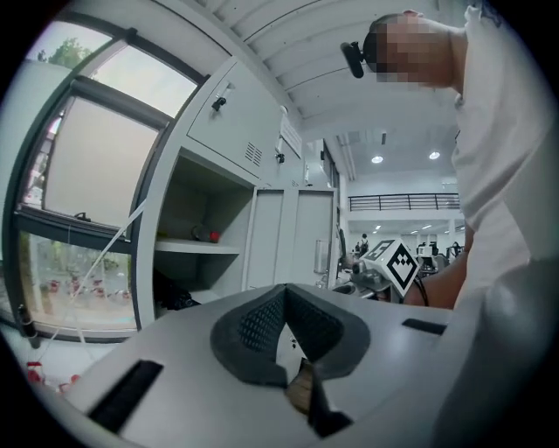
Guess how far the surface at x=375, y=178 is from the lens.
5660 mm
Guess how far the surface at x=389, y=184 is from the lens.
5200 mm
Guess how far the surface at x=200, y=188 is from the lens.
554 mm
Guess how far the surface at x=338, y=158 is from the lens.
5068 mm
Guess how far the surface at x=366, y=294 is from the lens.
166 mm
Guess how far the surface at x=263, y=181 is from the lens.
466 mm
